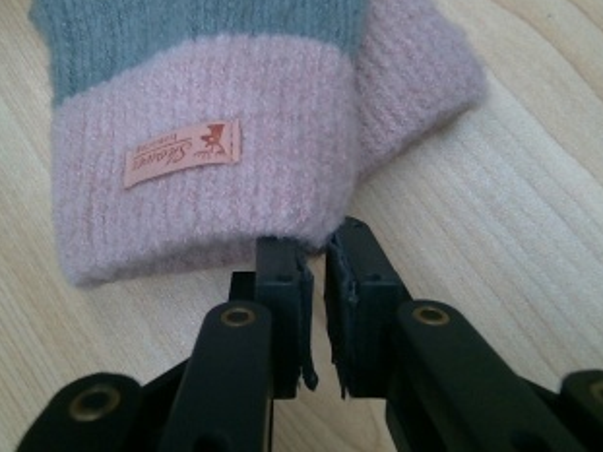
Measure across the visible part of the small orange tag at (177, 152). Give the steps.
True span ≈ 3.0 cm
Opposite edges: (127, 164), (239, 138)
Span in pixels = √((239 − 127)² + (164 − 138)²) = 115 px
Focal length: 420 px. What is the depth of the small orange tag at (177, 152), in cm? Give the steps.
Depth = focal length × true span ÷ span in pixels = 420 × 3.0 ÷ 115 = 11.0 cm
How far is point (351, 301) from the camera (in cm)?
7.4
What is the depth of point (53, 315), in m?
0.133
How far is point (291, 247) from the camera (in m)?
0.083
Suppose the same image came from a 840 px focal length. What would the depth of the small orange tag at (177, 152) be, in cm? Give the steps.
Depth = focal length × true span ÷ span in pixels = 840 × 3.0 ÷ 115 = 21.9 cm
